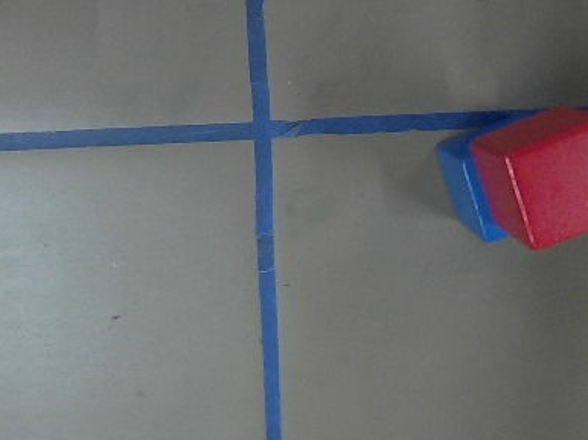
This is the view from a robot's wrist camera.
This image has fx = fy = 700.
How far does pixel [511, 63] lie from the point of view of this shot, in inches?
16 inches
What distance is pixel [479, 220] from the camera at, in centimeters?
38 centimeters
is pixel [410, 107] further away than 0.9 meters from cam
No
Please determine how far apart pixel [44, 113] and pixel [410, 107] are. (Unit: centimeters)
21 centimeters
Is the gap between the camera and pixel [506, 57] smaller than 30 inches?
Yes
